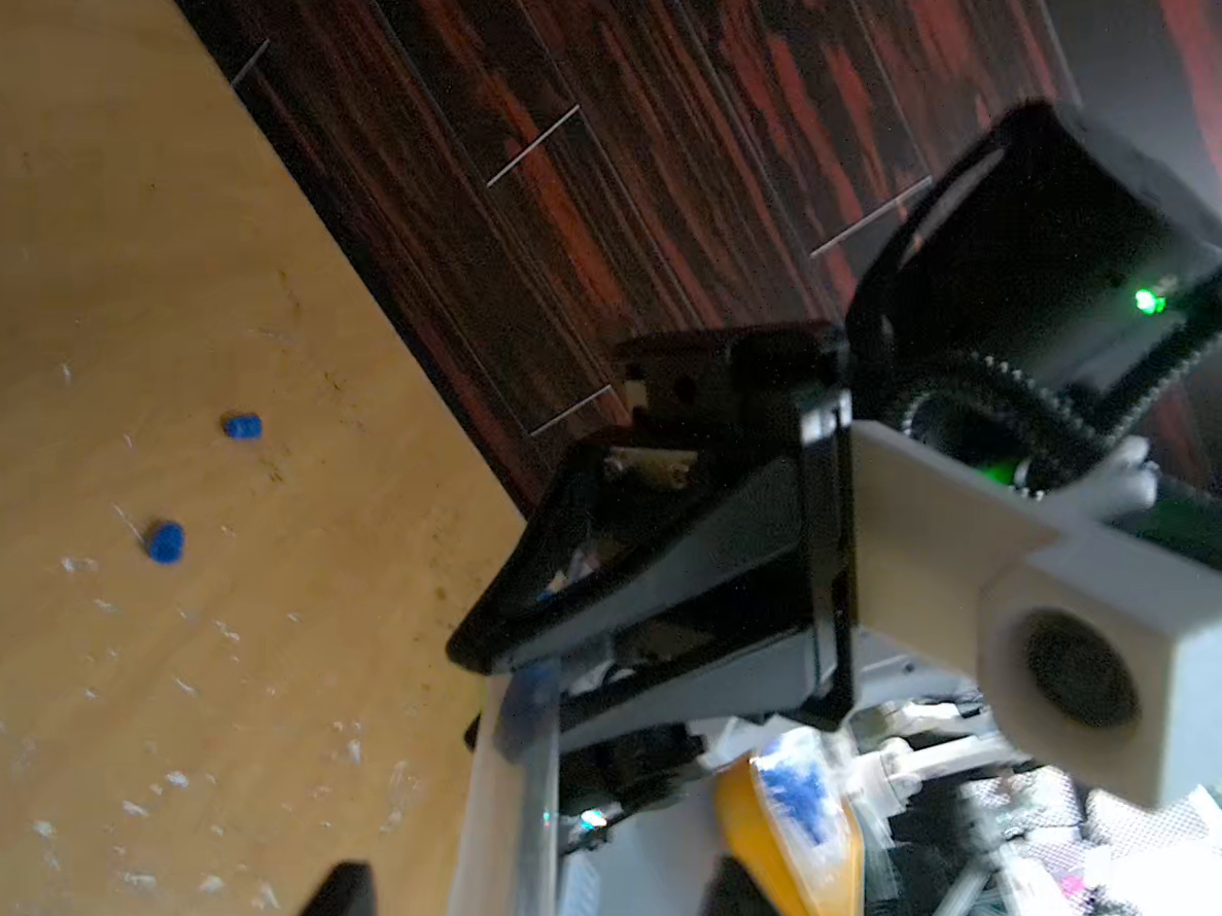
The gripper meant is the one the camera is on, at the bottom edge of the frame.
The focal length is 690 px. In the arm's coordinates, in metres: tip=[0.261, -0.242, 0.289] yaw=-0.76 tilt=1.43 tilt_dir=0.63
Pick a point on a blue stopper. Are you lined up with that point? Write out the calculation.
Blue stopper: at (168, 536)
Going straight down, the gripper lands: below the picture
Gap right in the picture ≈ 0.000 m
Gap up in the picture ≈ 0.248 m
Picture right, in the arm's axes = (cos(yaw), sin(yaw)) = (cos(-0.76), sin(-0.76)) = (0.725, -0.689)
Picture up, in the arm's axes = (-sin(yaw), cos(yaw)) = (0.689, 0.725)
Move = gap right · picture right + gap up · picture up = 0.000 · (0.725, -0.689) + 0.248 · (0.689, 0.725) = (0.171, 0.180) m
New position = tip + move = (0.261, -0.242) + (0.171, 0.180) = (0.432, -0.062) m
Distance to move = √(0.171² + 0.180²) = 0.248 m
Lined up (within 0.02 m)? 0.248 ≥ 0.02, so no
